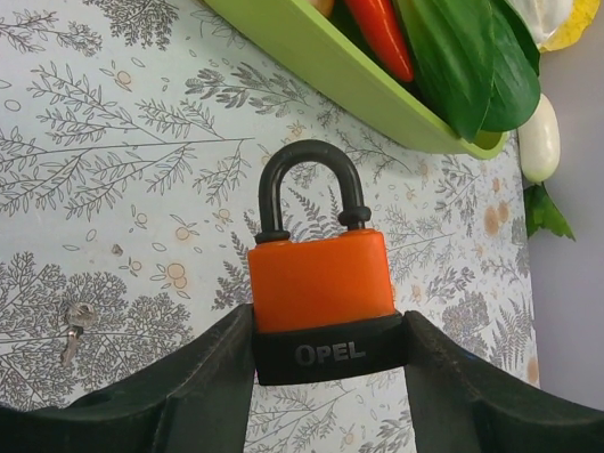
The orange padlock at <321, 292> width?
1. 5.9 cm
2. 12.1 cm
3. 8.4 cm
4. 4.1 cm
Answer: 4.
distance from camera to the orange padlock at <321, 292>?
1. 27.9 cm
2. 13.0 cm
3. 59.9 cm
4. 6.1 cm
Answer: 2.
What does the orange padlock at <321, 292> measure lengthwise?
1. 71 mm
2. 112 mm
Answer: 1.
